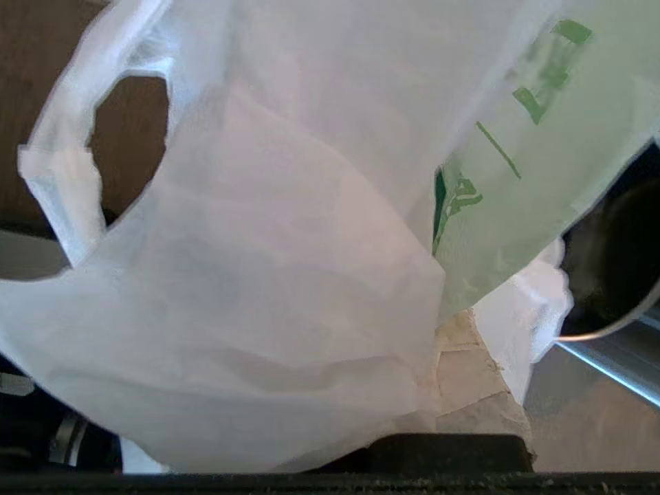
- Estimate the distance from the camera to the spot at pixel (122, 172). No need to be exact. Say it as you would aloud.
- Twenty-five inches
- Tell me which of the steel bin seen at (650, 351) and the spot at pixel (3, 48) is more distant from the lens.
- The spot at pixel (3, 48)
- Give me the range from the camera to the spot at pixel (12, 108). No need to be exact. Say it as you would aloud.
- Twenty-five inches
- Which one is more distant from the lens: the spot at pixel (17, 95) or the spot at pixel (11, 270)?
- The spot at pixel (17, 95)
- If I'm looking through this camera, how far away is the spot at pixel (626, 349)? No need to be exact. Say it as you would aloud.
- Nineteen inches
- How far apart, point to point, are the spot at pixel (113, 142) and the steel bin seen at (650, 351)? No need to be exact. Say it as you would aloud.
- Twenty-eight inches
